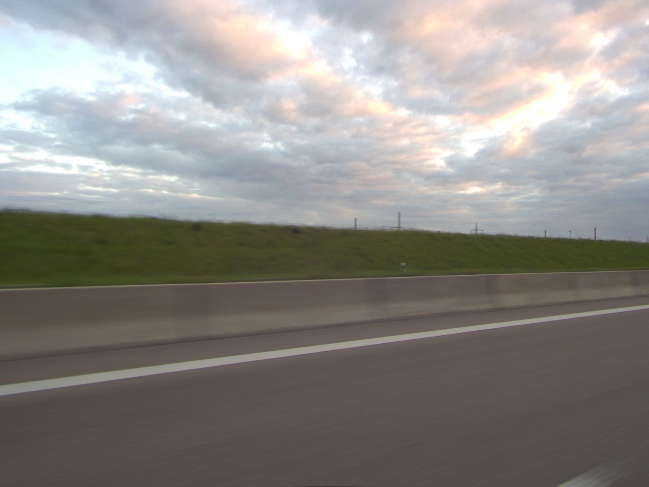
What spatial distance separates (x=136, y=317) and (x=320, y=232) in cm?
3082

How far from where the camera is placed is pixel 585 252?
54498 millimetres

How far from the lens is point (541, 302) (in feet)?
33.5

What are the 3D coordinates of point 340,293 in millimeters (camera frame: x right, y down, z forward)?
(302, 899, 7446)

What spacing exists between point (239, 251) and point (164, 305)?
24.3 metres

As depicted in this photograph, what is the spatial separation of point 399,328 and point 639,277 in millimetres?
11251

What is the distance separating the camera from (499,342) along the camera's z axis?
20.2 feet

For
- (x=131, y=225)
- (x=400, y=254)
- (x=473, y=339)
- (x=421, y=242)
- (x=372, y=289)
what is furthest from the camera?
(x=421, y=242)

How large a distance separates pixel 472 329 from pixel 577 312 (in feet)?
12.6

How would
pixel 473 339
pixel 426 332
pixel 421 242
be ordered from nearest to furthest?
pixel 473 339 → pixel 426 332 → pixel 421 242

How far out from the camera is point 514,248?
47823 millimetres

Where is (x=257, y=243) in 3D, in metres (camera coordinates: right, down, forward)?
(-5.28, -0.02, 31.70)

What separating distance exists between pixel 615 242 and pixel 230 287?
75.2 meters

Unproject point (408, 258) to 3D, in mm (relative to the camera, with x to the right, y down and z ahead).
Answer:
(7824, 1346, 36918)

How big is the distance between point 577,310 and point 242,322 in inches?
312

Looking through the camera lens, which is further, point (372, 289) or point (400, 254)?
point (400, 254)

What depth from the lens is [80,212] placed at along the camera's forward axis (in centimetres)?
2839

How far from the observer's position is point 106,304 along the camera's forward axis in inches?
219

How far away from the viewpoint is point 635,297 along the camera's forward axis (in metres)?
12.2

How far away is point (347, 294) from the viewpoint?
748cm

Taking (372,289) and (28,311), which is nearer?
(28,311)

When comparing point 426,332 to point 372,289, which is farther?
point 372,289

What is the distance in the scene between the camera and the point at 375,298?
7.80 metres
